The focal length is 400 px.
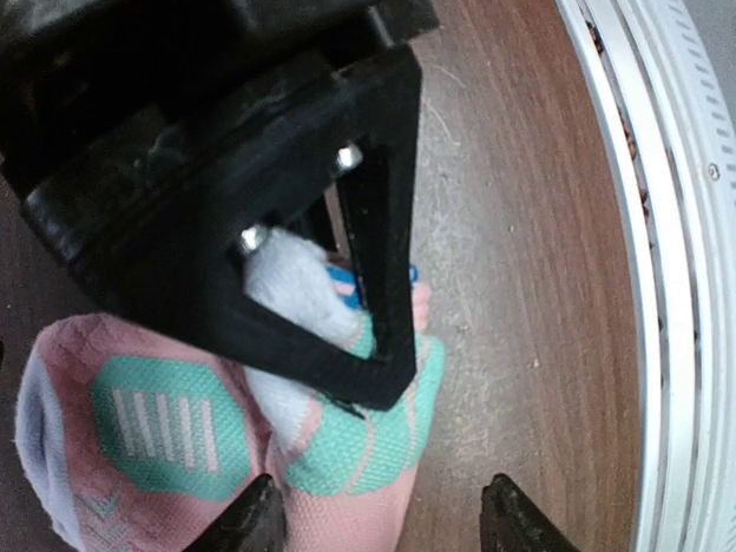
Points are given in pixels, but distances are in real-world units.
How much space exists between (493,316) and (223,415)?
0.093 m

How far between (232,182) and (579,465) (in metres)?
0.166

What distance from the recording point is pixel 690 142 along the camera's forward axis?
0.520 feet

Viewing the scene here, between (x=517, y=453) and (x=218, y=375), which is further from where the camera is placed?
(x=517, y=453)

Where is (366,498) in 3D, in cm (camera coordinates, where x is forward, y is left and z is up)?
(9.5, 0.1, -5.9)

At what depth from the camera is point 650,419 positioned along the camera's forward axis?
145mm

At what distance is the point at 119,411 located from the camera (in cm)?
9.1

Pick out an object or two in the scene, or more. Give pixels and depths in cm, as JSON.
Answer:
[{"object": "pink socks", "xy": [144, 432], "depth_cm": 9.2}]

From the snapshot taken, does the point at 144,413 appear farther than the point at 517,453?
No

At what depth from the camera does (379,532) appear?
0.330ft

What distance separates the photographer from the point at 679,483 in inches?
5.84

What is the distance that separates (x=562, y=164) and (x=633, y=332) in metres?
0.079

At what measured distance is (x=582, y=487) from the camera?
0.137 m

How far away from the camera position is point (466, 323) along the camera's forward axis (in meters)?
0.131

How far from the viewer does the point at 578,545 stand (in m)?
0.136

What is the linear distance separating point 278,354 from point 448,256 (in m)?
0.082

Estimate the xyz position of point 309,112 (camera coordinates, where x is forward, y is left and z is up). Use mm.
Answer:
(49, 8, 21)
